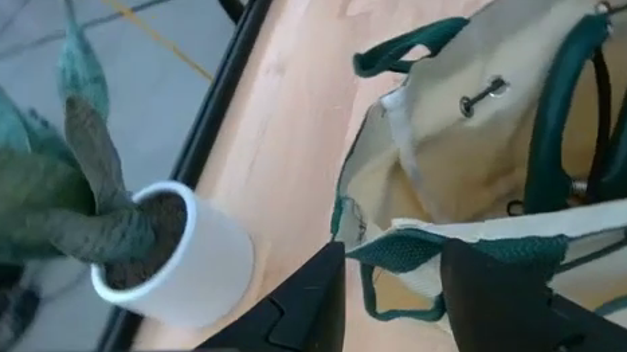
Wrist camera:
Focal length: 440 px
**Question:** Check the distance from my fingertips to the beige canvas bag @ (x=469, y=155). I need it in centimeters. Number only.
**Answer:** 12.6

